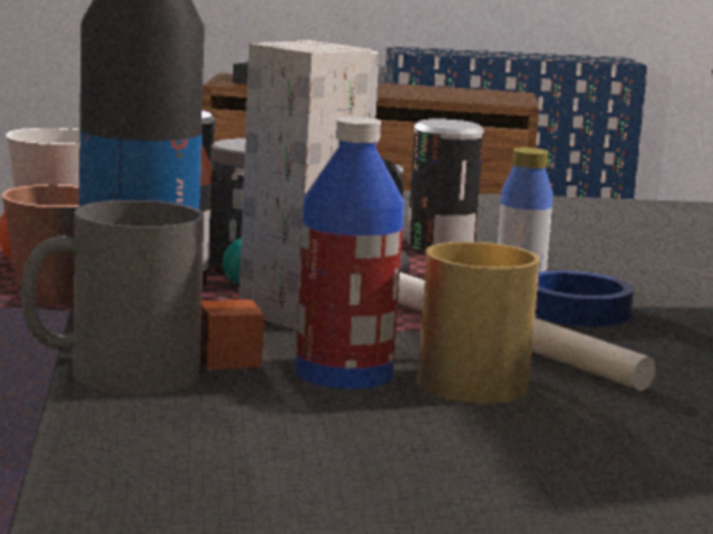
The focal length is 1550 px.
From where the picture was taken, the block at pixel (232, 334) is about 109.6 cm away.
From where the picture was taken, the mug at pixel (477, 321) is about 104.5 cm away.
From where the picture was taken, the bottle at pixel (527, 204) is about 135.2 cm away.
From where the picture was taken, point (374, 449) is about 96.0 cm away.
